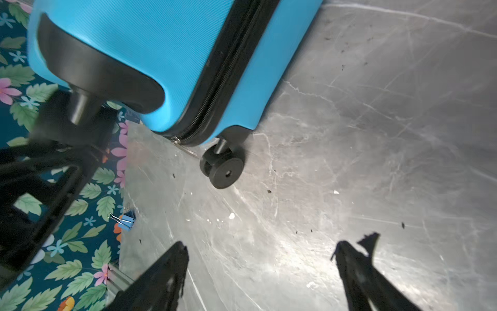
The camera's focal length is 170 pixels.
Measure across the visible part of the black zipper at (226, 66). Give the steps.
True size: about 14.1 cm
Edge pixels: (178, 144), (256, 19)
Apparent size = sqrt((256 - 178)^2 + (144 - 19)^2) = 147 px
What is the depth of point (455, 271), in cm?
15.2
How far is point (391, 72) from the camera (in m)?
0.192
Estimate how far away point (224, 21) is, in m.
0.148
